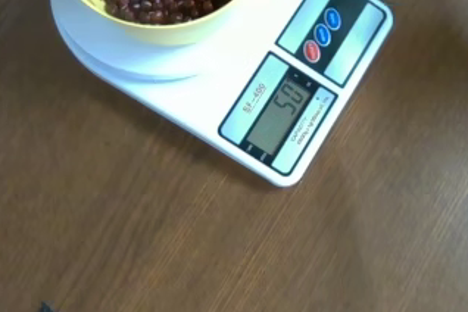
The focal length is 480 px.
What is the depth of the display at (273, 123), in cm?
32.7
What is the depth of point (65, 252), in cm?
30.9
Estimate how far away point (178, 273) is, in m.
0.312
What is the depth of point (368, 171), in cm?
33.5
